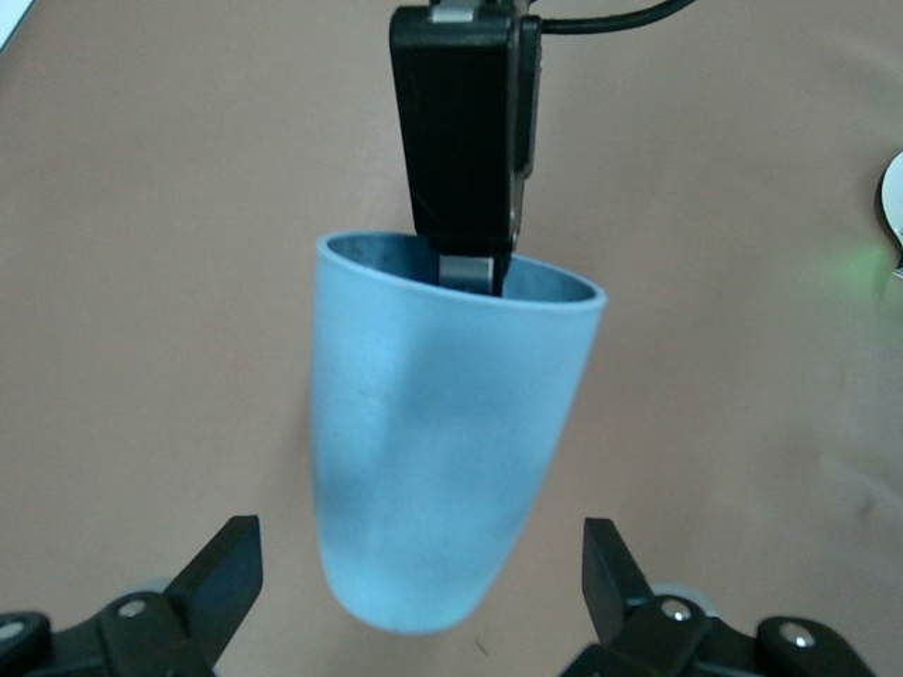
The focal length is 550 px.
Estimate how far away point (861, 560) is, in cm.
59.6
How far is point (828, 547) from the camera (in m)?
0.593
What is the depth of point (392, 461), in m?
0.215
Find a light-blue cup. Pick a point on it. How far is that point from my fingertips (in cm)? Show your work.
Where the fingertips would meet: at (421, 551), depth ~ 16.4 cm
Light-blue cup: at (443, 388), depth ~ 20.2 cm
Ahead = object depth - fingertip depth = 20.2 - 16.4 = 3.8 cm
Right of the fingertips ~ 0.6 cm
Down from the fingertips ~ -4.6 cm
Distance = sqrt(ahead**2 + right**2 + down**2) = sqrt(3.8**2 + 0.6**2 + (-4.6)**2) = 6.0 cm
